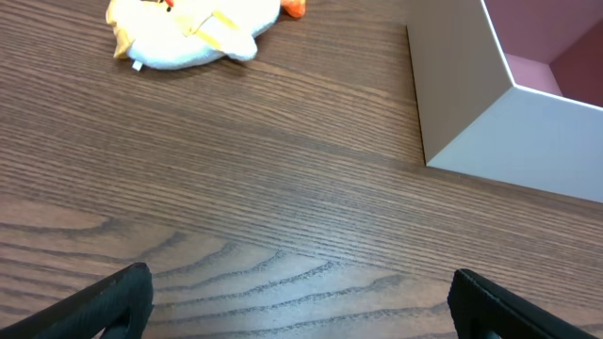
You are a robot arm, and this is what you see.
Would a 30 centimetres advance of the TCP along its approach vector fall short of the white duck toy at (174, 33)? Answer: no
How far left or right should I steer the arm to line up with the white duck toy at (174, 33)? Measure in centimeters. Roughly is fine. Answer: left by 9 centimetres
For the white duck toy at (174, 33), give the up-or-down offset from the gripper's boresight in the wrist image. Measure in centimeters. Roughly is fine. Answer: up by 6 centimetres
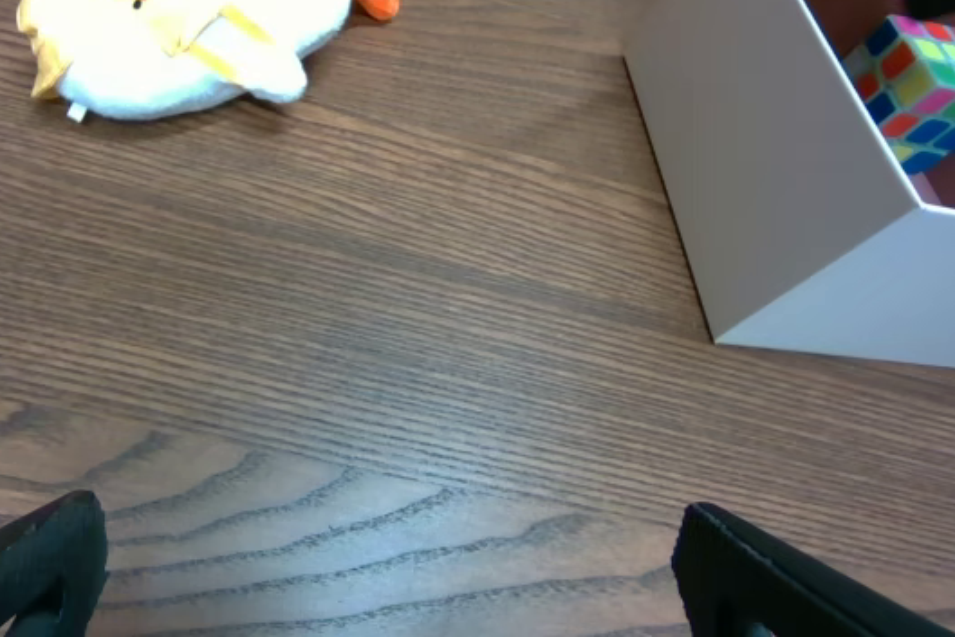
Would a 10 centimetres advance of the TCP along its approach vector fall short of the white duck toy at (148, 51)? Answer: yes
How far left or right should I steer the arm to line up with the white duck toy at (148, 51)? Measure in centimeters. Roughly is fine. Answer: left by 9 centimetres
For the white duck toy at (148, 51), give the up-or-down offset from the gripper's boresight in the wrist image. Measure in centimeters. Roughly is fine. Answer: up by 6 centimetres
